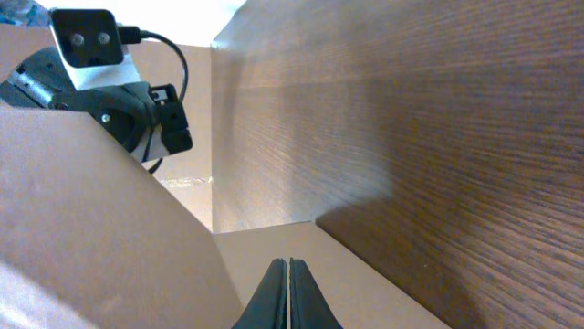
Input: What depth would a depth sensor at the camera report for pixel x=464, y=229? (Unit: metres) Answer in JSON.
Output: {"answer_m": 0.147}
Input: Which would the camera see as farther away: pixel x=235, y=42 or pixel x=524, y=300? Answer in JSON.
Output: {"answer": "pixel x=235, y=42"}
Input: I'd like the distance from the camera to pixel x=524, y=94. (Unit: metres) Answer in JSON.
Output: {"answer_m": 0.120}
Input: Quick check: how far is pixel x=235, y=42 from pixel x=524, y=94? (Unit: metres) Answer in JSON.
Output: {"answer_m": 0.552}
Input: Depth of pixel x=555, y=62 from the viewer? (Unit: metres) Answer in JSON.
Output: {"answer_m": 0.110}
